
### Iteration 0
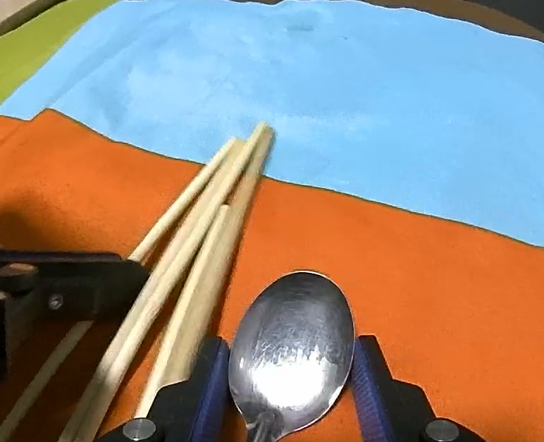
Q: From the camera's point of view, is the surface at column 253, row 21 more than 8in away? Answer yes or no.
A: yes
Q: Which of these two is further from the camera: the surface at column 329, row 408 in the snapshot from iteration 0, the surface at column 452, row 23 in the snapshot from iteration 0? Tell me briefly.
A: The surface at column 452, row 23 in the snapshot from iteration 0.

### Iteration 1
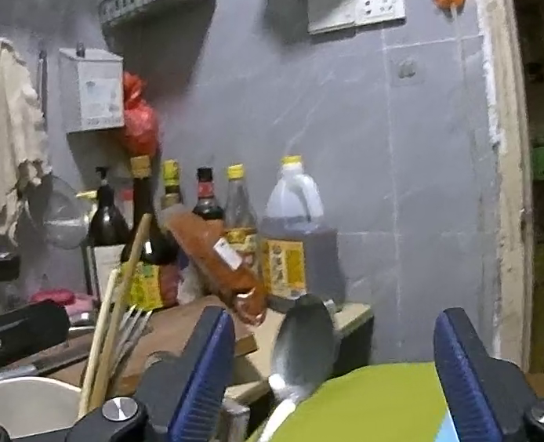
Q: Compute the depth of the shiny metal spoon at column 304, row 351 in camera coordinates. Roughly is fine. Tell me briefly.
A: I'd estimate 8in.

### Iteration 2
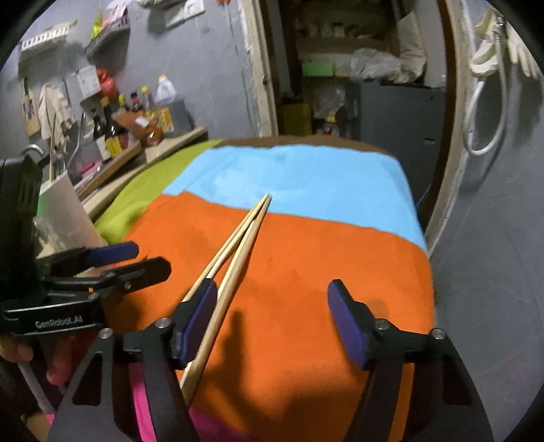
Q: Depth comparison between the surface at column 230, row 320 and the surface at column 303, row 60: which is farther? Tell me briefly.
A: My answer is the surface at column 303, row 60.
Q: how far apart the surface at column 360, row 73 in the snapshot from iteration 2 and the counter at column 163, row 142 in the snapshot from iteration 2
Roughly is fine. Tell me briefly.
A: About 39in apart.
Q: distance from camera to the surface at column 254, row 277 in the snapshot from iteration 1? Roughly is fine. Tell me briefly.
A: Depth: 31in.
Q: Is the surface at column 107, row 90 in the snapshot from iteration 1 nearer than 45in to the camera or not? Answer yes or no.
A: yes
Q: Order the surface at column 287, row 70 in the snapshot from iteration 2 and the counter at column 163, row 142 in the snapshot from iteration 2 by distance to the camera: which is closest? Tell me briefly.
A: The counter at column 163, row 142 in the snapshot from iteration 2 is closest.
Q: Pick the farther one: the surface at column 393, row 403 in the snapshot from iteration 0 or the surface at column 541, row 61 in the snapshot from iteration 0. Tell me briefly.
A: The surface at column 541, row 61 in the snapshot from iteration 0.
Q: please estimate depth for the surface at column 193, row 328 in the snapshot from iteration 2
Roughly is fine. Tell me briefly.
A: Approximately 3in.
